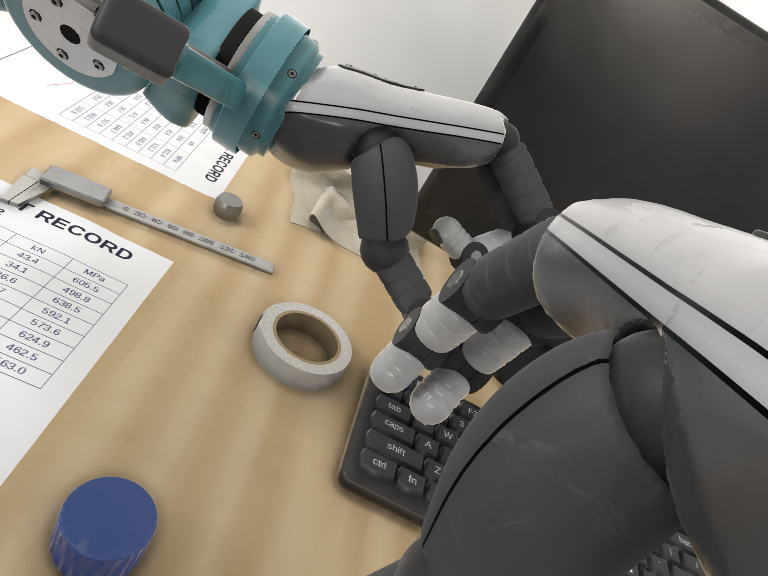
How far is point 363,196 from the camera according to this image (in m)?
0.269

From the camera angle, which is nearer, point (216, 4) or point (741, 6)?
point (216, 4)

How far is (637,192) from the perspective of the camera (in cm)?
56.9

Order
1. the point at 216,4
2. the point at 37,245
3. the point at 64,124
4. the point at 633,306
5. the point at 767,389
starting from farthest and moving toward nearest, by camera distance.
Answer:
the point at 64,124 > the point at 37,245 > the point at 216,4 > the point at 633,306 > the point at 767,389

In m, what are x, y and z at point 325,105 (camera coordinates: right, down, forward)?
(-0.025, -0.077, 0.261)

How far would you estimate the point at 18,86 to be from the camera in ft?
2.010

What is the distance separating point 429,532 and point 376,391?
40.9cm

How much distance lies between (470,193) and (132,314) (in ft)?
1.068

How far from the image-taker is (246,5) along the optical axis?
0.888ft

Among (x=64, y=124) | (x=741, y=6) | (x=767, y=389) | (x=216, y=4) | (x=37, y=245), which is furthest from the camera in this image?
(x=741, y=6)

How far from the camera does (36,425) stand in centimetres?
36.4

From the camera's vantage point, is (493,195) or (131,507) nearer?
(493,195)

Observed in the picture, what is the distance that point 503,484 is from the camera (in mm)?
85

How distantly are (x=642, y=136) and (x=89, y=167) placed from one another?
19.58 inches

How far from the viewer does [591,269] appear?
0.105 m

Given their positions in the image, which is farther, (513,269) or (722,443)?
(513,269)

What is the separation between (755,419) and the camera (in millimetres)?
61

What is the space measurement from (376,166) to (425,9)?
623 millimetres

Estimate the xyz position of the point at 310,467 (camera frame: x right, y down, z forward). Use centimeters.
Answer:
(-5.2, 12.6, 43.7)

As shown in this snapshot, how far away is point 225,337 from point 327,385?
0.089 metres

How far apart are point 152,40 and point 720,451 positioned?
18.6 centimetres

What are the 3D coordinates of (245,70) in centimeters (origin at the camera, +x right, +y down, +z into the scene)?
(-5.6, -8.8, 25.2)

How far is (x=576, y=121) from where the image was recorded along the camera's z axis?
0.552 metres
